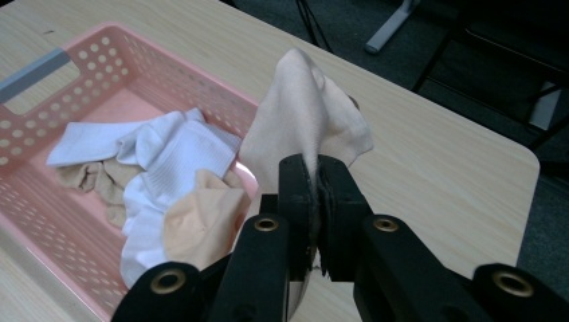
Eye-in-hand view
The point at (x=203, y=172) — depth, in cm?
30 centimeters

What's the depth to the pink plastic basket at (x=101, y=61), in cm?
35 centimeters

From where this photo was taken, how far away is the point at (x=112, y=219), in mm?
298 millimeters

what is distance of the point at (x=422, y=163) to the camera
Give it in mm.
357 millimeters

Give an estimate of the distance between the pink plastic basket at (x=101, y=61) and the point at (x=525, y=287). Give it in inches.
17 inches

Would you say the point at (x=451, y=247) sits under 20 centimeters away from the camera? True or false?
false

